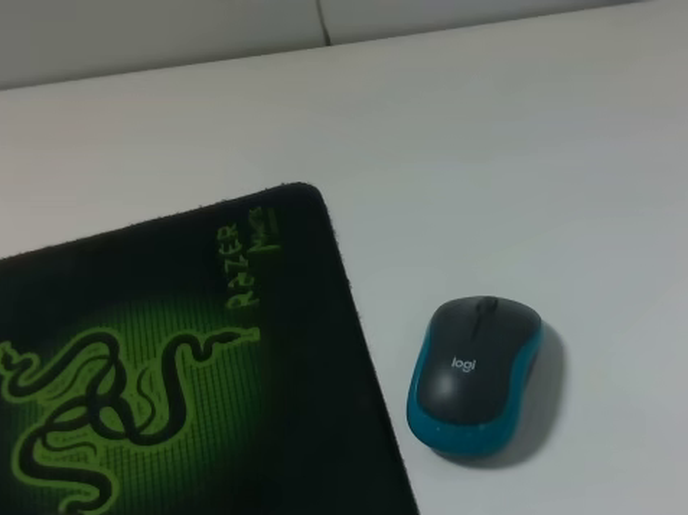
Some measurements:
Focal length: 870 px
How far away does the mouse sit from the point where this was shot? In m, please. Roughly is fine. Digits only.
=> 0.41
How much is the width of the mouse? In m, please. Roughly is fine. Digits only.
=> 0.05
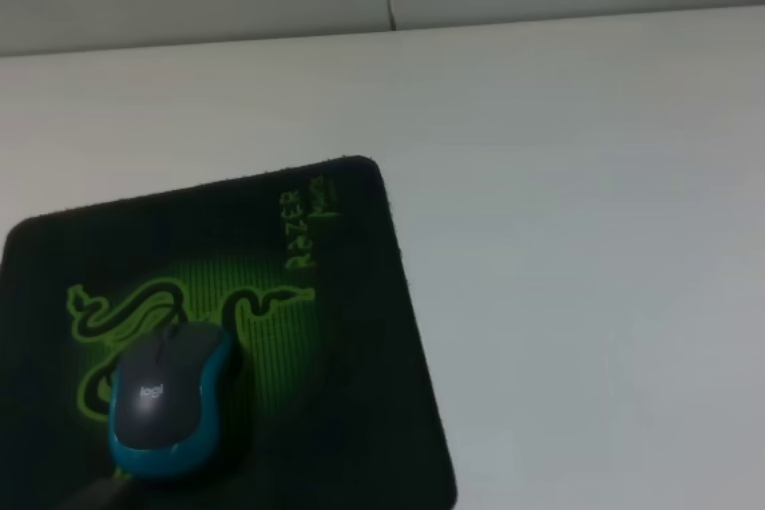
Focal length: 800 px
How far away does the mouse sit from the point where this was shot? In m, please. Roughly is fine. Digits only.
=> 0.40
